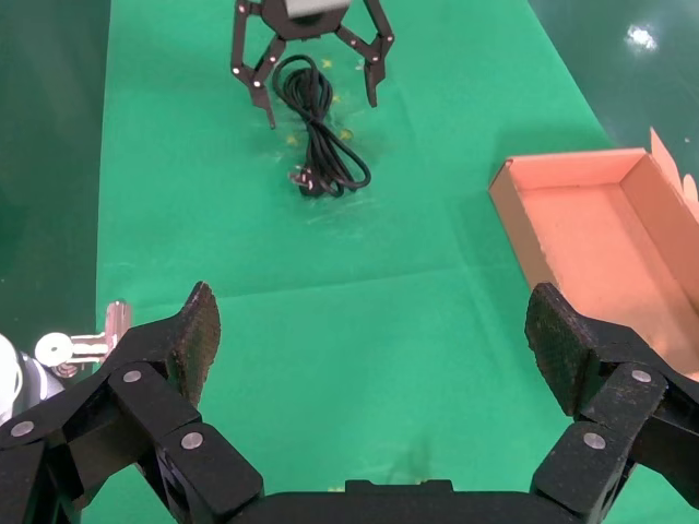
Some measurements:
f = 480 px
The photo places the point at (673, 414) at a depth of ten centimetres.
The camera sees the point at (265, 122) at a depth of fifty-two centimetres.
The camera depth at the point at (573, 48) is one hundred ninety-nine centimetres.
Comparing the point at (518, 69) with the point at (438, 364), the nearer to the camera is the point at (438, 364).
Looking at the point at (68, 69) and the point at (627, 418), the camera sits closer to the point at (627, 418).
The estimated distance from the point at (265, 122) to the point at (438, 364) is thirty-one centimetres.
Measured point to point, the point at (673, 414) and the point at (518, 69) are sixty-five centimetres apart.
